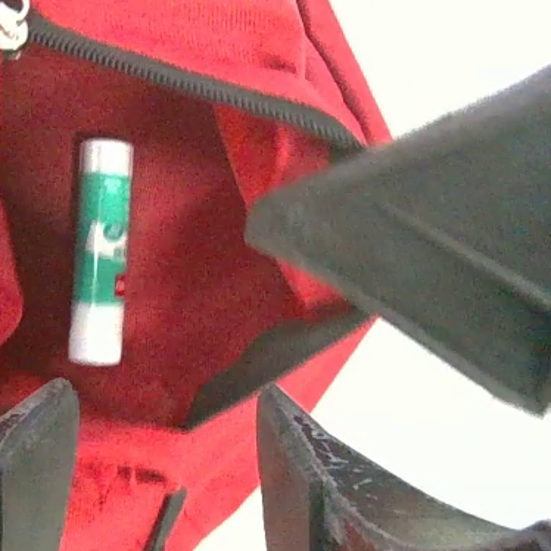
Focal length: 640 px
Input: length the green glue stick please
Output: Around 8 centimeters.
Input: narrower than 4 centimeters, the green glue stick? (Y/N)
Output: Y.
Input: Can you tell how far the zipper located at column 21, row 27 is from the camera?
Output: Around 14 centimeters.
